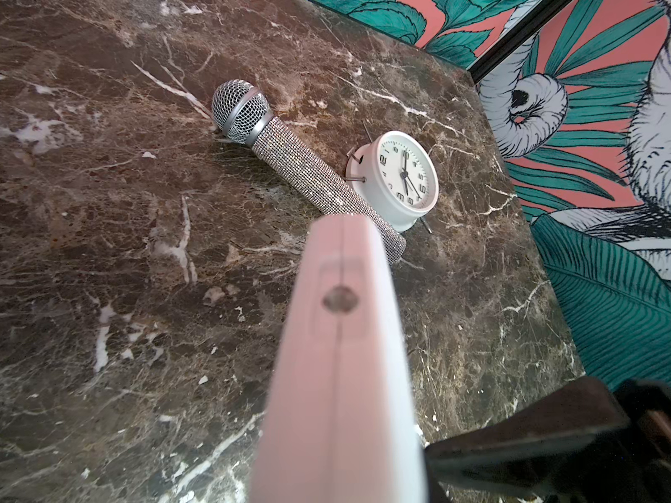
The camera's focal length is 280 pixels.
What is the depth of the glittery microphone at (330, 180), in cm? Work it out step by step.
Real size ≈ 21.6 cm
Opposite edges: (214, 93), (397, 231)
Size in the image = sqrt((397 - 214)^2 + (231 - 93)^2) = 229 px
Distance = focal length * real size / size in the image = 280 * 21.6 / 229 = 26.4 cm
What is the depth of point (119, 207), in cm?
21.4
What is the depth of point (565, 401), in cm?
11.2
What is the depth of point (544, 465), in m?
0.122
